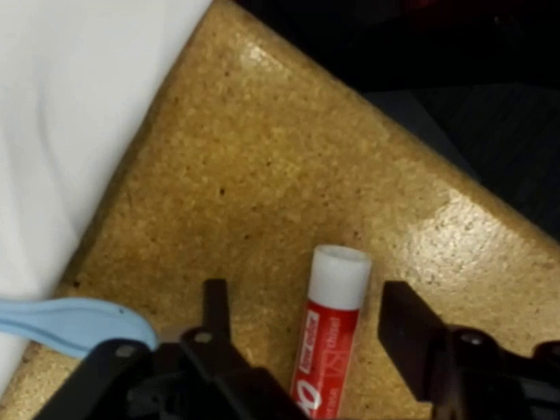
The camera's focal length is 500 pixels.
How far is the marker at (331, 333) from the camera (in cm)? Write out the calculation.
Physical size: about 1.5 cm
Endpoints: (302, 328), (353, 337)
Size in pixels = sqrt((353 - 302)^2 + (337 - 328)^2) = 52 px
Distance from the camera = focal length * physical size / size in pixels = 500 * 1.5 / 52 = 14.4 cm
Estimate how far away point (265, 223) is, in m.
0.15
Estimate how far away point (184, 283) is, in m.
0.16
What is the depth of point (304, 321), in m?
0.16
